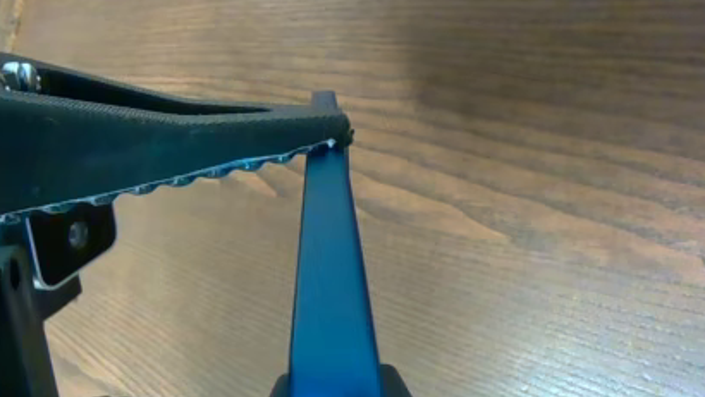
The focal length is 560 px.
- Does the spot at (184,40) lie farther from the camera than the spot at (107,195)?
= Yes
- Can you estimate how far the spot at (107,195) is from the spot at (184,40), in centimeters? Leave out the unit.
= 41.5
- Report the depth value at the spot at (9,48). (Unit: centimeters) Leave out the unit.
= 67.6
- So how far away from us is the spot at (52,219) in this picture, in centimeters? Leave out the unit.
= 16.3
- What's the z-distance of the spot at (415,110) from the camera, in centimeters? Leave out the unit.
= 31.9
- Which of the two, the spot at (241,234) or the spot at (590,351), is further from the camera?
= spot at (241,234)
